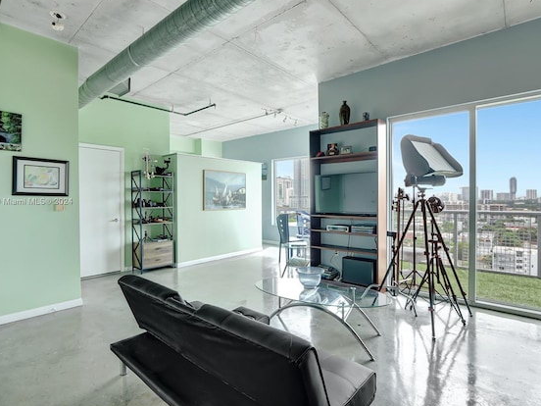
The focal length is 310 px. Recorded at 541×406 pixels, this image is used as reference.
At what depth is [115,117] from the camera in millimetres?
5305

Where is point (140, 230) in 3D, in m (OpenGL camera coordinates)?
(-2.27, -0.49, -5.26)

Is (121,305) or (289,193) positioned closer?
(121,305)

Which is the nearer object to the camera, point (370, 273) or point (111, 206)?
point (370, 273)

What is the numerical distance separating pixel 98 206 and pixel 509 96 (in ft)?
19.2

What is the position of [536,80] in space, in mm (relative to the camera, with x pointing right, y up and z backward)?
(2721, 1251, -3225)

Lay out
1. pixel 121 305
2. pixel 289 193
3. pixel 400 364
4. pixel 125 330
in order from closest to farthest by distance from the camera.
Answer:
pixel 400 364, pixel 125 330, pixel 121 305, pixel 289 193

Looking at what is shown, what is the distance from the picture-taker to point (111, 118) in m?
5.25

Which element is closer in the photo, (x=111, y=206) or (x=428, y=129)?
(x=428, y=129)

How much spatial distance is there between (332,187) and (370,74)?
1671 mm

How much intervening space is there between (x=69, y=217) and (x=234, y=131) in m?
5.22

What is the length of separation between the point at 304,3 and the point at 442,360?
3.30 metres

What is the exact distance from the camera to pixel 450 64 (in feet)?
12.2

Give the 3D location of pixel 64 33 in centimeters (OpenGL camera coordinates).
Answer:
(-226, 185, -328)

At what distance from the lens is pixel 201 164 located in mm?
6184

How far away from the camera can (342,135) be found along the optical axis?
464cm

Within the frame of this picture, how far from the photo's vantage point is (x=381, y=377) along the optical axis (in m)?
2.23

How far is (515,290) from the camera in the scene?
12.0 ft

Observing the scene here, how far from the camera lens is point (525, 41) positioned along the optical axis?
3.25 metres

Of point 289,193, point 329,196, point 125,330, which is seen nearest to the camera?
point 125,330

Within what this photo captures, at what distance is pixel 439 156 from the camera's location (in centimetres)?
334

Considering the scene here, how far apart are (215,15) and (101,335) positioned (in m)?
2.99

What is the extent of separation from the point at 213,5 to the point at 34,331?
336cm
